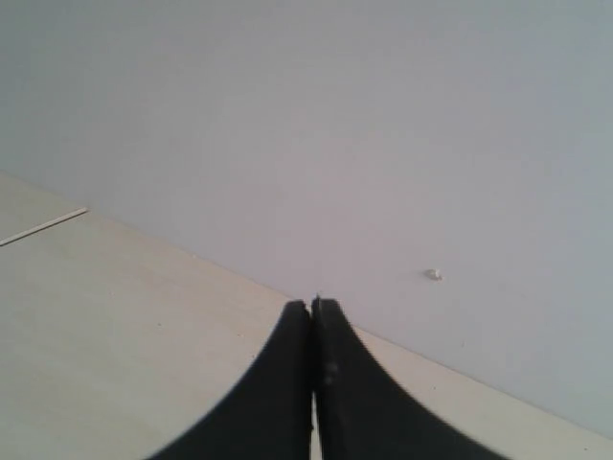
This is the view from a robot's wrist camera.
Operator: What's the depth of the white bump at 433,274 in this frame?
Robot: Close to 67.2 cm.
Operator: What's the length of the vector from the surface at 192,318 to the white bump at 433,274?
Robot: Estimated: 33.7 cm.
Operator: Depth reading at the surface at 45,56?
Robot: The depth is 68.3 cm.
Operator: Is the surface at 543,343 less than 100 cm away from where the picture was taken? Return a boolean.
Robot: true
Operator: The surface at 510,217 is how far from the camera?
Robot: About 62.5 cm.
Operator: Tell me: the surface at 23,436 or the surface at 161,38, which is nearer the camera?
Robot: The surface at 23,436 is the nearer one.
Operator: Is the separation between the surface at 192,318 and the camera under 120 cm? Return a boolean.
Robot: true
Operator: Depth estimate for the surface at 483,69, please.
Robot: Depth: 57.5 cm.
